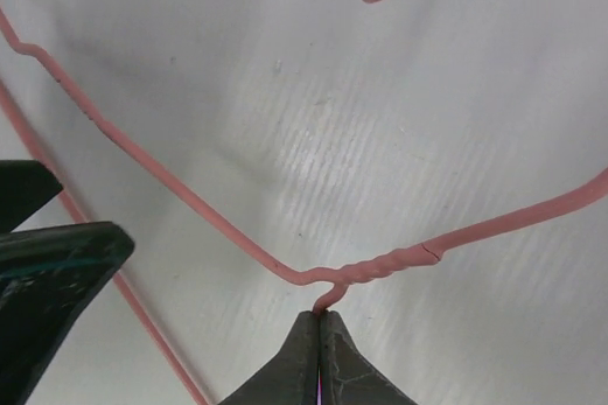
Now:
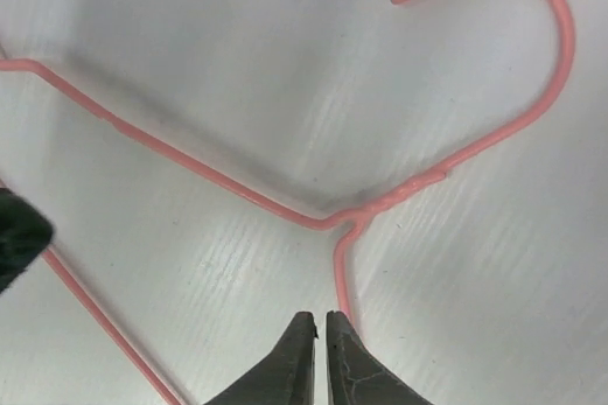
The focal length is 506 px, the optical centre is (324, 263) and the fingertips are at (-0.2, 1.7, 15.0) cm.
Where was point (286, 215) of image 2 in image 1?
[268, 262]
